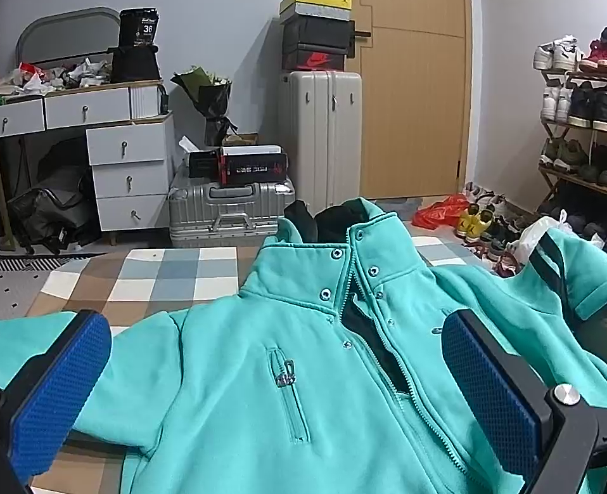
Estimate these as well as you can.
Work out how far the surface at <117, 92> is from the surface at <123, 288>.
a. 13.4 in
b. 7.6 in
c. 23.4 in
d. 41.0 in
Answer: d
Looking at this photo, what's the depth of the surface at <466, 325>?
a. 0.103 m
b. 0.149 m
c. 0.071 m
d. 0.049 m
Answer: a
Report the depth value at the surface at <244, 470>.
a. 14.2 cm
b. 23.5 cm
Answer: b
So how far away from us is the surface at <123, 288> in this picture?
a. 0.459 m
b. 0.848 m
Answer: a
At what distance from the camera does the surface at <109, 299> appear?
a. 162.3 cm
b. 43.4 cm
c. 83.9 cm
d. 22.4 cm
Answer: b
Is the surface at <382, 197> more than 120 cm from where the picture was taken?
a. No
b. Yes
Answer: b
